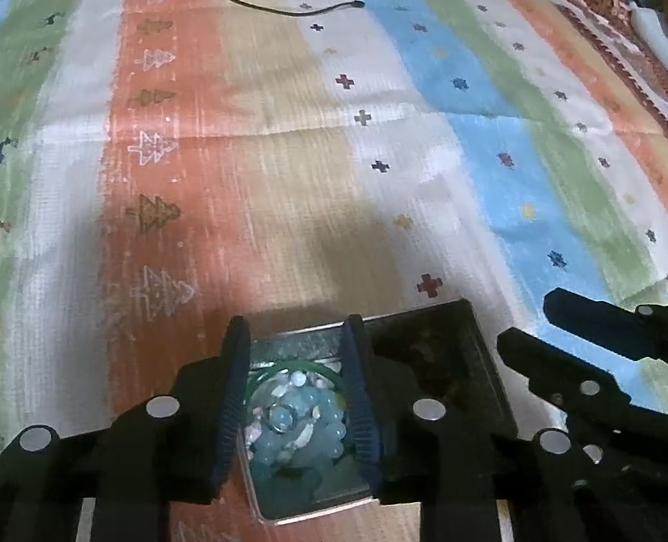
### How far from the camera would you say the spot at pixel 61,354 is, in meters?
I'd estimate 0.22 m.

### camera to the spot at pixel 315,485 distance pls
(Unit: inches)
Its depth is about 9 in.

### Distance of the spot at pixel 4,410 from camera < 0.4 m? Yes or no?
Yes.

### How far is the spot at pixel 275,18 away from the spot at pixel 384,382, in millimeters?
It comes to 471 mm.

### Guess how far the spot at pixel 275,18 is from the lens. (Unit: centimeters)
About 43 cm.

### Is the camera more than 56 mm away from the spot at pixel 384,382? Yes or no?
Yes.

